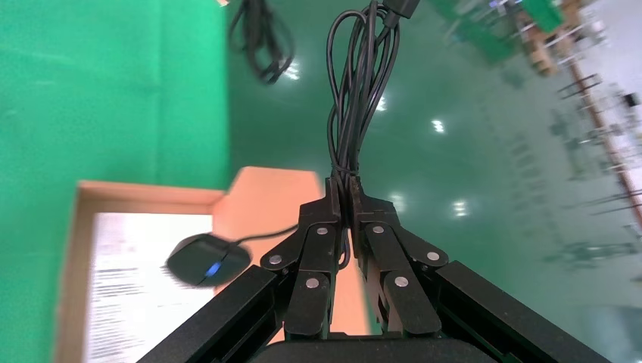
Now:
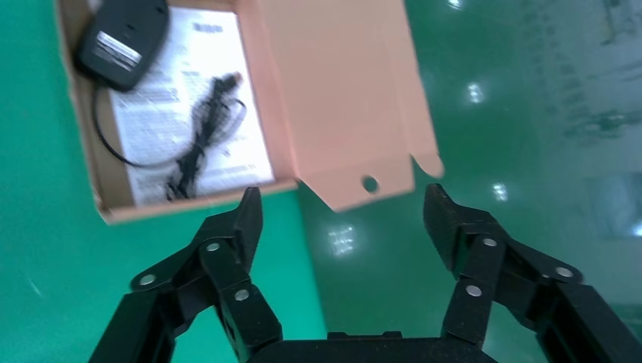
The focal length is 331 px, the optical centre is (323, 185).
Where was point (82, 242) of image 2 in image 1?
out of view
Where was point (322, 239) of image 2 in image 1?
out of view
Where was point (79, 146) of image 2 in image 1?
[40, 328]
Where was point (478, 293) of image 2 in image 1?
on the gripper
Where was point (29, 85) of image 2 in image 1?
[14, 278]
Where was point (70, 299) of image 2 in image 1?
out of view
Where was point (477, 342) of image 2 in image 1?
on the gripper
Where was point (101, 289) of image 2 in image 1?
out of view
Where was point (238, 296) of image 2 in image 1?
on the gripper
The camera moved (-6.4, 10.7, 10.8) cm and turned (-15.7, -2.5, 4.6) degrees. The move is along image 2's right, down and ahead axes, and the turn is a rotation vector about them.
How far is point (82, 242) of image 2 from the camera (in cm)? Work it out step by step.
Same point in image 1: out of view, so can't triangulate
Depth ≈ 27.5 cm
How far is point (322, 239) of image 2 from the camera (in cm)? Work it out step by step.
Same point in image 1: out of view, so can't triangulate
Depth ≈ 40.6 cm
